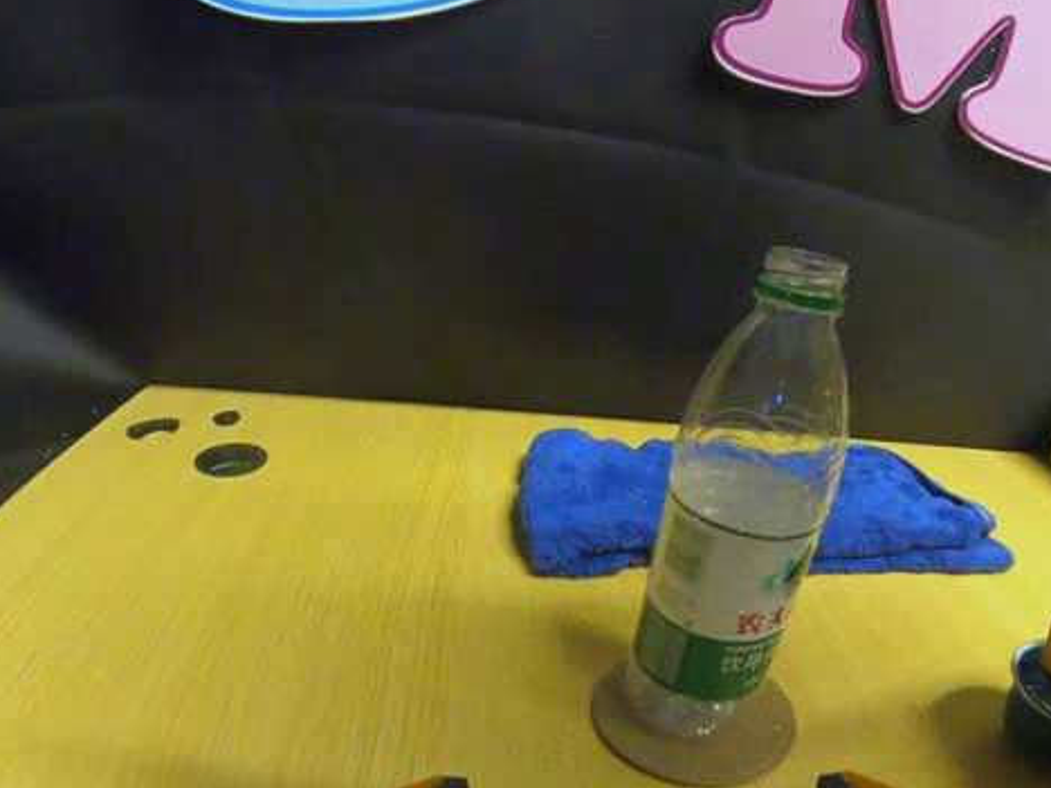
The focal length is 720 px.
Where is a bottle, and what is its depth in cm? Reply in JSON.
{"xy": [764, 429], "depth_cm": 24.5}
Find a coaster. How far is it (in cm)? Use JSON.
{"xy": [733, 755], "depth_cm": 31.4}
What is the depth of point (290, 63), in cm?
38.1
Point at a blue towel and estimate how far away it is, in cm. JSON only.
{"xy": [593, 486], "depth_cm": 46.6}
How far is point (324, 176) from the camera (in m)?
0.442
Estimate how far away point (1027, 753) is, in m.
0.315
